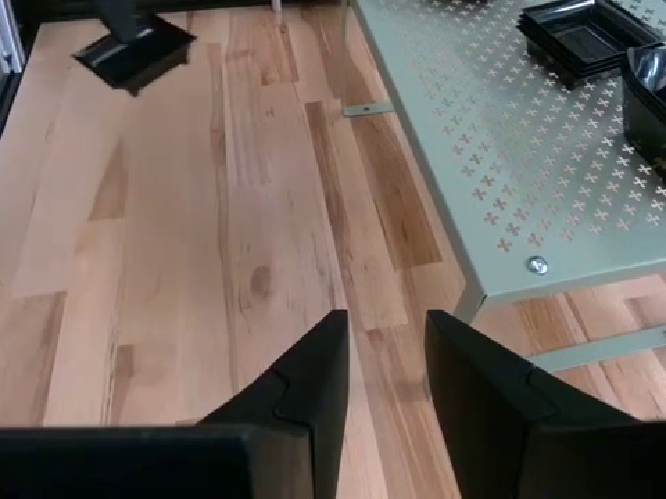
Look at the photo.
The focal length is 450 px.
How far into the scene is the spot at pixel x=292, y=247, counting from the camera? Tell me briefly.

About 391 mm.

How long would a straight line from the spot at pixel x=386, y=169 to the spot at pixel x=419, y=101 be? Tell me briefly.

I get 179 mm.

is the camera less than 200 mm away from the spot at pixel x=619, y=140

no

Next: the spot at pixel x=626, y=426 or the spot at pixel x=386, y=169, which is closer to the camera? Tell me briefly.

The closer one is the spot at pixel x=626, y=426.

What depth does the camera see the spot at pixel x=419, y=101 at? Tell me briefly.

Roughly 264 mm.

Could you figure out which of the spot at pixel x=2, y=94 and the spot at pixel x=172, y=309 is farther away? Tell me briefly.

Probably the spot at pixel x=2, y=94.

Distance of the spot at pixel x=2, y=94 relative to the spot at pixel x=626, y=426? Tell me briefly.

About 647 mm, straight-line.

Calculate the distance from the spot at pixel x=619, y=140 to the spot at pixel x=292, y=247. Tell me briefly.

Around 252 mm, point to point.

